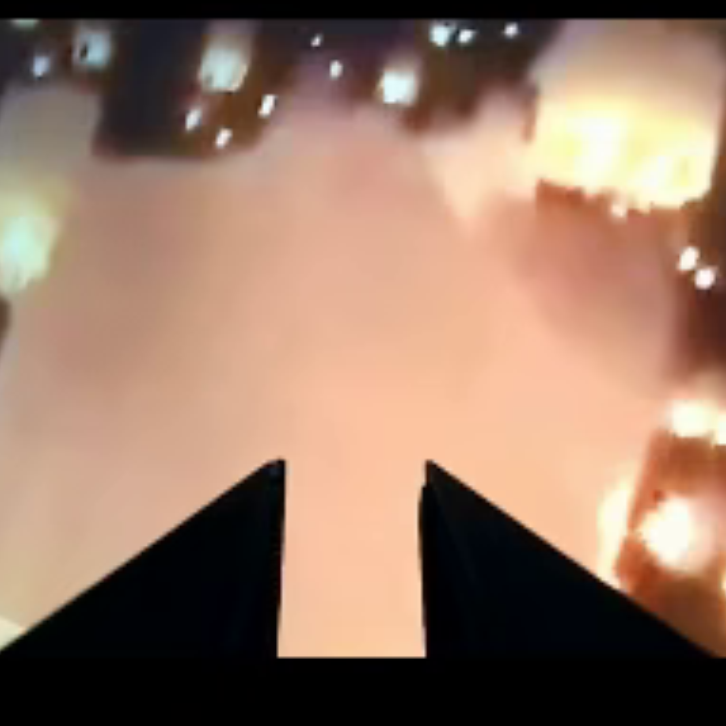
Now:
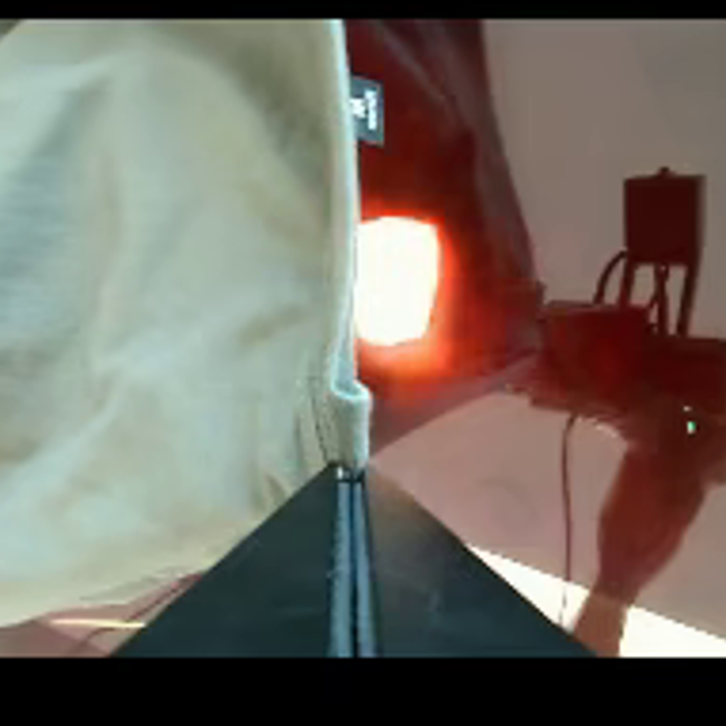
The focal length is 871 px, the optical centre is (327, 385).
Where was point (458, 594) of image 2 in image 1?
on the gripper
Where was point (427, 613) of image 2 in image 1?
on the gripper
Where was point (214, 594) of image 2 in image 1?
on the gripper
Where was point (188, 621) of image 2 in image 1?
on the gripper
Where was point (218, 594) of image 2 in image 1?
on the gripper
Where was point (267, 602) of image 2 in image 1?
on the gripper
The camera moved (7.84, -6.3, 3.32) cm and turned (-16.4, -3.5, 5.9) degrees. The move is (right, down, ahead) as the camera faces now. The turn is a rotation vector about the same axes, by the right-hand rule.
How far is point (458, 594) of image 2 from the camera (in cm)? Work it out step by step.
Match in image 1: it moves with the camera, so can't triangulate
Estimated depth ≈ 11.1 cm
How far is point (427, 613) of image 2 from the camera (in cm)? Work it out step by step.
Match in image 1: it moves with the camera, so can't triangulate
Estimated depth ≈ 10.7 cm
